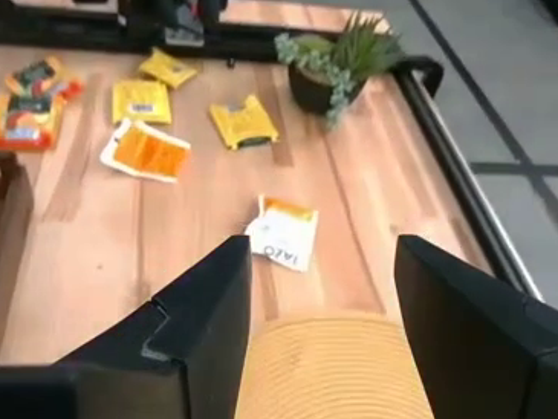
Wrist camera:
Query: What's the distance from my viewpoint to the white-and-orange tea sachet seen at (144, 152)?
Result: 52.2 centimeters
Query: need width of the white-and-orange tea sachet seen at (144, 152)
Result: 7.8 centimeters
